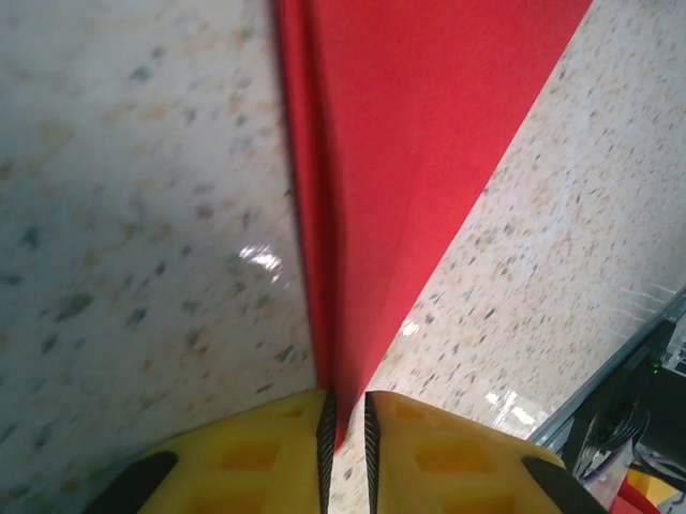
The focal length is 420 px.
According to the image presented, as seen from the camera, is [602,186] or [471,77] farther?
[602,186]

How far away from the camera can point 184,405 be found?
69 millimetres

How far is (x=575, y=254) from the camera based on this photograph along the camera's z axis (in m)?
0.168

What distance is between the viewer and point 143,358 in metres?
0.061

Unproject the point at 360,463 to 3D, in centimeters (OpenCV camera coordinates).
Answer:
(0.5, 5.6, 11.2)

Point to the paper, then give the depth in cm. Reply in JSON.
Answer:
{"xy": [407, 161], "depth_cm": 8.3}

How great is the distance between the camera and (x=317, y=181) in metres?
0.070

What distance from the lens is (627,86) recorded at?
5.75 inches

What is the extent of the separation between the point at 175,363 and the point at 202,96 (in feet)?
0.130

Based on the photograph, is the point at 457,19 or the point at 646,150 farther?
the point at 646,150

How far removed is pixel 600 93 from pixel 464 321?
8.7 cm

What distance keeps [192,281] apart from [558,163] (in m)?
0.118

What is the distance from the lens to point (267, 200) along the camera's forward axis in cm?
6.6

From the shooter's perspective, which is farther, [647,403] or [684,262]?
[684,262]

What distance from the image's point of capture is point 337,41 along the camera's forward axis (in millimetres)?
63

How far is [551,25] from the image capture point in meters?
0.099

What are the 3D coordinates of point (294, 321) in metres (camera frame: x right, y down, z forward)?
(-0.009, 0.012, 0.078)

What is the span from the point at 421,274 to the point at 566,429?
24.0cm
